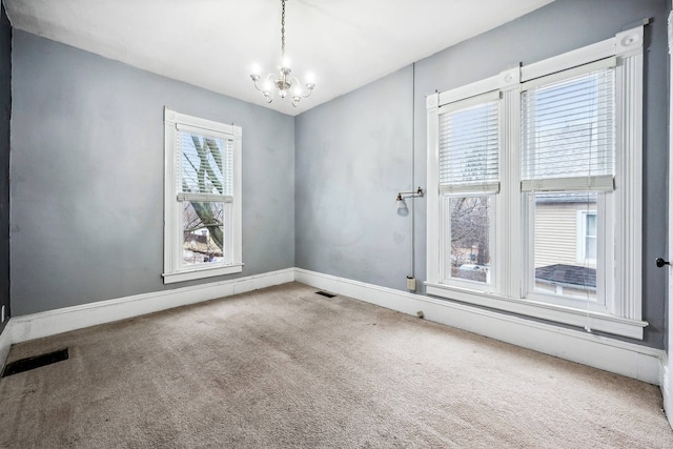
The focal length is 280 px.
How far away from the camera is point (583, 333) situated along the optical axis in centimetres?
218

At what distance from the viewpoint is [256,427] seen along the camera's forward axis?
5.10 feet

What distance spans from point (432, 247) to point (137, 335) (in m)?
3.15

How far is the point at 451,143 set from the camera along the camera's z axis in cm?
296

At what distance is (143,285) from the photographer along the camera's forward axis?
3.34 meters

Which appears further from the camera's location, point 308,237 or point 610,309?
point 308,237

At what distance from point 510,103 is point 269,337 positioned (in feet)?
10.3

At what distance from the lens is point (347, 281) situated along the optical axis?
4.03 meters

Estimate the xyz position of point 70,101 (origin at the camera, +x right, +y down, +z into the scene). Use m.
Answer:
(-2.74, -1.27, 2.87)

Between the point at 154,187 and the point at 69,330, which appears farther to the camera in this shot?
the point at 154,187

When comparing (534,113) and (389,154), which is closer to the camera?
(534,113)

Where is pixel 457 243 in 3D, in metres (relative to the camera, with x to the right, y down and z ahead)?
(1.30, 0.20, 2.97)

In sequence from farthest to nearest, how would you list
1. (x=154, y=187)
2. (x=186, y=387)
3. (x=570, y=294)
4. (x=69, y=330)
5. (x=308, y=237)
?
(x=308, y=237) > (x=154, y=187) > (x=69, y=330) > (x=570, y=294) > (x=186, y=387)

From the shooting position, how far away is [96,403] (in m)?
1.75

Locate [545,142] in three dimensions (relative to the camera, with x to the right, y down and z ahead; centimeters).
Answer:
(178, -70, 237)

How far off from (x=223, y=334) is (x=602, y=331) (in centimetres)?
322

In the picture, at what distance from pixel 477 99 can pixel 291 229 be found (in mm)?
3349

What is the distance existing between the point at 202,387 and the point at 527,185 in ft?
9.99

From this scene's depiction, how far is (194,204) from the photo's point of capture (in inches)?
150

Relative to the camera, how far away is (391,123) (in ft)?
11.4

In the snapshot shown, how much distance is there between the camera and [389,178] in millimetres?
3516

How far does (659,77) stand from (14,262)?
543 centimetres

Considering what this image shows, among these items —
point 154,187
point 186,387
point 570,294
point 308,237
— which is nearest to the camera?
point 186,387
